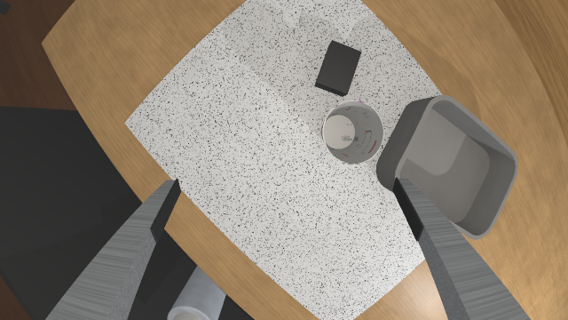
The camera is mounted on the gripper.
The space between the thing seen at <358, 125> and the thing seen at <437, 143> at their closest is 40 millimeters.
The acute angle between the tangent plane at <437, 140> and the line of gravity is 90°.
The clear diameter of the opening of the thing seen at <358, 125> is 73 millimeters.
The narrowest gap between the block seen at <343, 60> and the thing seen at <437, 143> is 96 millimeters.
